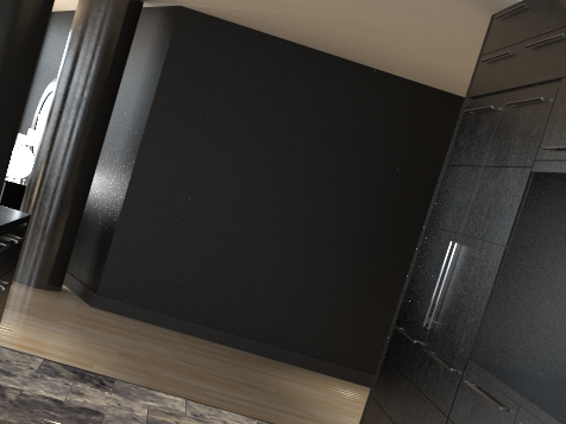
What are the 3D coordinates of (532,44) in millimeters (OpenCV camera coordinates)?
(1123, -751, 4863)

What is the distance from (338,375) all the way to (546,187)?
533cm

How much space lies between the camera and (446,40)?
23.3 feet

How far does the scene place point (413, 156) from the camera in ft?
31.0

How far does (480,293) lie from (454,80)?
14.5 feet

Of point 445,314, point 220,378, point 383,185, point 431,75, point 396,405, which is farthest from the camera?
point 383,185

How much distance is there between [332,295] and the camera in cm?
943

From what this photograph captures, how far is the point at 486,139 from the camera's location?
5.18m

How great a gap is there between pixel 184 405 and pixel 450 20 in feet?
9.18

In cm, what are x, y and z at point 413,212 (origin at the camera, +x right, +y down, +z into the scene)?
(116, 1, 946)

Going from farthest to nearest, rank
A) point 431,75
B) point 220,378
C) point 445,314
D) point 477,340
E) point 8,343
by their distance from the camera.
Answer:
1. point 431,75
2. point 220,378
3. point 8,343
4. point 445,314
5. point 477,340

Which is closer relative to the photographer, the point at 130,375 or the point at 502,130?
the point at 502,130

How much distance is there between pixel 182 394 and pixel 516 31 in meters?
3.17

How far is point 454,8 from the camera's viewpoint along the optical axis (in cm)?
608

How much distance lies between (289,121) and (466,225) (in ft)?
14.5

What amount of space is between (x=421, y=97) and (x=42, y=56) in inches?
216

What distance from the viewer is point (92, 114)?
931 centimetres

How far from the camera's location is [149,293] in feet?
30.4

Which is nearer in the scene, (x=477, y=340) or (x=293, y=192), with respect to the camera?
(x=477, y=340)

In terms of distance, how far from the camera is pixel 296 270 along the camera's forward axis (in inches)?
370

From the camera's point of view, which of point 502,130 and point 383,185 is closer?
point 502,130

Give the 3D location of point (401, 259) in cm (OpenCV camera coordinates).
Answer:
(106, 43, 947)

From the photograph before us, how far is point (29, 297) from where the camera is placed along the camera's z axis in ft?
28.6
